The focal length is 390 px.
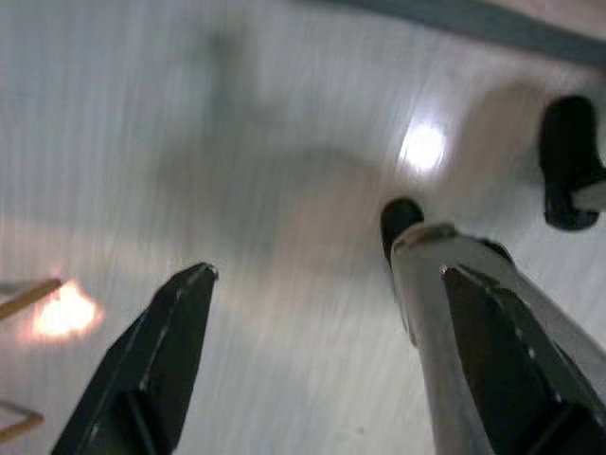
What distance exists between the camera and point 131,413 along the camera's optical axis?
6.7 centimetres

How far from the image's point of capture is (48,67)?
2.000ft

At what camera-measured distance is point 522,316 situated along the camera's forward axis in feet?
0.27

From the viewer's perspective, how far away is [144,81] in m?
0.59

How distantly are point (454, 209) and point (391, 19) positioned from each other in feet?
0.93

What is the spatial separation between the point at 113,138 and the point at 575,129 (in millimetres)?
678

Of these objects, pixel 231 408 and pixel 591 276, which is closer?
pixel 591 276

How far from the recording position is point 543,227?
22.49 inches

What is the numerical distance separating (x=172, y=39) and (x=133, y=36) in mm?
62

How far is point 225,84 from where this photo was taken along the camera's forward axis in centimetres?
57.0

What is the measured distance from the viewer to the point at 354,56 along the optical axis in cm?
53.9

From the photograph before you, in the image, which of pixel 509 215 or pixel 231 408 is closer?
pixel 509 215

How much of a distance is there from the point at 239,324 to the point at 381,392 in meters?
0.27

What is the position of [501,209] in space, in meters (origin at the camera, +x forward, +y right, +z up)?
(0.566, 0.290, 0.023)

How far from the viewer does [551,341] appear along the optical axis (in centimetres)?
7.6

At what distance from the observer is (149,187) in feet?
2.09

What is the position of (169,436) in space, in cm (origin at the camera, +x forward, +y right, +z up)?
(7.5, -2.6, -4.1)

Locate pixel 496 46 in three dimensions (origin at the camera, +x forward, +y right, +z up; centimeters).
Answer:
(51.9, 26.0, 24.2)

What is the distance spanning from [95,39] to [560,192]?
0.70 metres

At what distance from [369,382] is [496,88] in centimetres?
49.8
